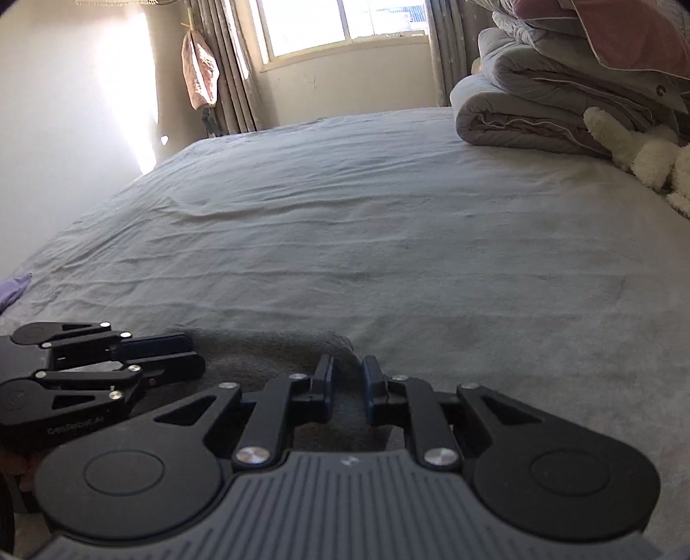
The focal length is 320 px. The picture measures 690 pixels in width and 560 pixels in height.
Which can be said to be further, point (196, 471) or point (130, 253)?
point (130, 253)

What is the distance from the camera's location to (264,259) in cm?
35.0

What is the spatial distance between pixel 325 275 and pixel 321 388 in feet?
0.668

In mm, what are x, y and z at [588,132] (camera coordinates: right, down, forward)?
(513, -326, 477)

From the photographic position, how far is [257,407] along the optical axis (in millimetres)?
78

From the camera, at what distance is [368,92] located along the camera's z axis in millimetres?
2112

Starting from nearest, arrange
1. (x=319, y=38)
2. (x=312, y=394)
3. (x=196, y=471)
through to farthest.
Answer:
(x=196, y=471) < (x=312, y=394) < (x=319, y=38)

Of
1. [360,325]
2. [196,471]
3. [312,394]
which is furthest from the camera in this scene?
[360,325]

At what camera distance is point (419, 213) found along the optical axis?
1.242ft

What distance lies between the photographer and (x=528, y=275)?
249 mm

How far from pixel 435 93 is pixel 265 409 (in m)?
2.447

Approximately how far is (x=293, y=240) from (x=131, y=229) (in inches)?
18.17

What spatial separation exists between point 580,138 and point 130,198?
1307 mm

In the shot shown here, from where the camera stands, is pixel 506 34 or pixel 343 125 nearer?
pixel 506 34

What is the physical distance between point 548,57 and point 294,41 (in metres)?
2.386

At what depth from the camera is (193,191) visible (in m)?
0.709

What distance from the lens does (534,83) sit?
1.541ft

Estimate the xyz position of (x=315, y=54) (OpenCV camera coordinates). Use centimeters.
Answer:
(-23.9, -179.6, 200.4)

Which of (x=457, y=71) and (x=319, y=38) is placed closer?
(x=457, y=71)

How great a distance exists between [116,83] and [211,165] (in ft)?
4.971

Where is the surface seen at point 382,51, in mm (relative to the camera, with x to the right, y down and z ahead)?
(266, -1738, 1904)

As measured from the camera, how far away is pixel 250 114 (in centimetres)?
226.1

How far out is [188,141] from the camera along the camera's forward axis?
86.29 inches
